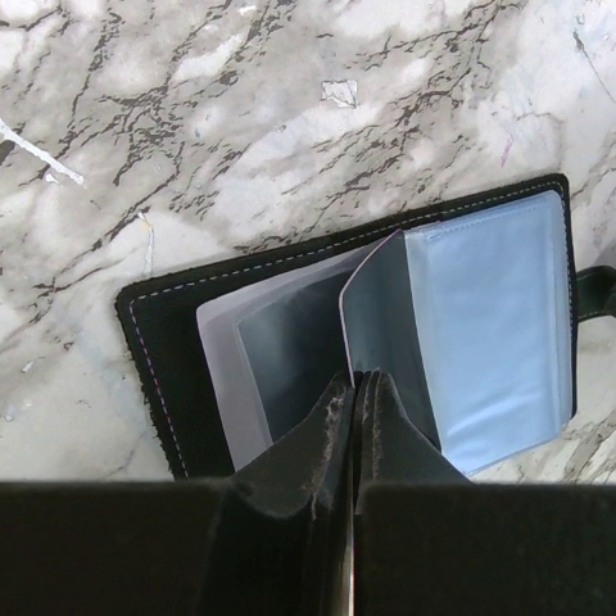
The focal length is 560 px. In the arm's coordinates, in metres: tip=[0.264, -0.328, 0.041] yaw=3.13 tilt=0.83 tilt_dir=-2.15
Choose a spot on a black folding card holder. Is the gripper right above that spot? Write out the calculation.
Black folding card holder: pixel (162, 336)
Going straight down, the gripper lands at: (322, 360)
Error right in the picture: about -0.045 m
Error up in the picture: about 0.014 m
Picture right, in the arm's axes = (cos(yaw), sin(yaw)) = (cos(3.13), sin(3.13)) = (-1.000, 0.012)
Picture up, in the arm's axes = (-sin(yaw), cos(yaw)) = (-0.012, -1.000)
Move = error right * picture right + error up * picture up = -0.045 * (-1.000, 0.012) + 0.014 * (-0.012, -1.000) = (0.045, -0.015) m
Goal = tip + move = (0.264, -0.328) + (0.045, -0.015) = (0.309, -0.343) m
Length of the move = sqrt(0.045^2 + (-0.015)^2) = 0.047 m
Lined up (within 0.02 m)? 0.047 >= 0.02, so no
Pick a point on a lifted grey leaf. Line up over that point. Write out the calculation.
Lifted grey leaf: pixel (375, 315)
Going straight down, the gripper lands at: (322, 360)
Error right in the picture: about 0.017 m
Error up in the picture: about 0.014 m
Picture right, in the arm's axes = (cos(yaw), sin(yaw)) = (cos(3.13), sin(3.13)) = (-1.000, 0.012)
Picture up, in the arm's axes = (-sin(yaw), cos(yaw)) = (-0.012, -1.000)
Move = error right * picture right + error up * picture up = 0.017 * (-1.000, 0.012) + 0.014 * (-0.012, -1.000) = (-0.017, -0.014) m
Goal = tip + move = (0.264, -0.328) + (-0.017, -0.014) = (0.247, -0.342) m
Length of the move = sqrt((-0.017)^2 + (-0.014)^2) = 0.022 m
Lined up before moving (within 0.02 m)? 0.022 >= 0.02, so no
